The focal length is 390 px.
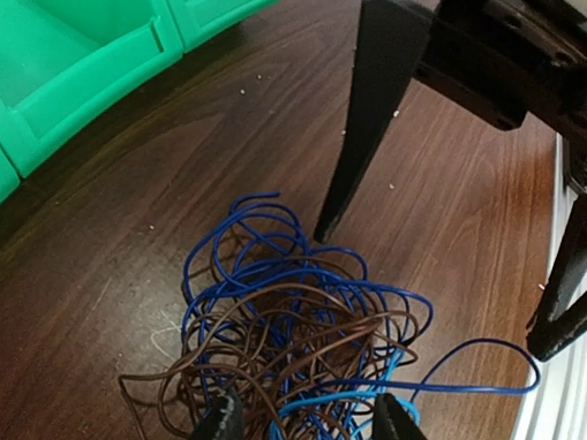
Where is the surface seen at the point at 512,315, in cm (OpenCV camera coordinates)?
(15.4, 6.8, 23.8)

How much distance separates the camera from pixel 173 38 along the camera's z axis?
0.654ft

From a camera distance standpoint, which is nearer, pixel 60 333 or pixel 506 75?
pixel 506 75

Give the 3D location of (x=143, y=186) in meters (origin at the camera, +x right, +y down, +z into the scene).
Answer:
(-0.079, -0.018, 0.194)

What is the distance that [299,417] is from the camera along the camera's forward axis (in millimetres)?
148

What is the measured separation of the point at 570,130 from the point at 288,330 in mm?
143

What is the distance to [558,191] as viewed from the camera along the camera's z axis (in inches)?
13.44

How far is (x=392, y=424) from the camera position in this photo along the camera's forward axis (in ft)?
0.241

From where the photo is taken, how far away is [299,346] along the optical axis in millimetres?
162

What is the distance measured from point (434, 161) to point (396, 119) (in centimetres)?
4.5

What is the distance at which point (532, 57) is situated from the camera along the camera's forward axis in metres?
0.099

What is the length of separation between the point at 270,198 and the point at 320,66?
0.139 m

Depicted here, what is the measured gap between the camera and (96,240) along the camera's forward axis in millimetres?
172

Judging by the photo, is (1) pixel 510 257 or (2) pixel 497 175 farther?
(2) pixel 497 175

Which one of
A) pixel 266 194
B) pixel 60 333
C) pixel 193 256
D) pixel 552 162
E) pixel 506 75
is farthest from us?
pixel 552 162

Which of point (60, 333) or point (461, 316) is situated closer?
point (60, 333)

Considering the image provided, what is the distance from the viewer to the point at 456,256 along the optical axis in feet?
0.804

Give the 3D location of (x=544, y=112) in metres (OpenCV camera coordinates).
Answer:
(0.091, -0.039, 0.116)

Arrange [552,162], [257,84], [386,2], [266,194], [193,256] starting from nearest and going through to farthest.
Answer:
[386,2], [193,256], [266,194], [257,84], [552,162]

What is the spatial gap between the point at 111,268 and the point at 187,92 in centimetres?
12.5

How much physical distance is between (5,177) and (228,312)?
117 millimetres

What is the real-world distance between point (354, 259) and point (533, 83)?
5.40 inches

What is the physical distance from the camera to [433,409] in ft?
0.614
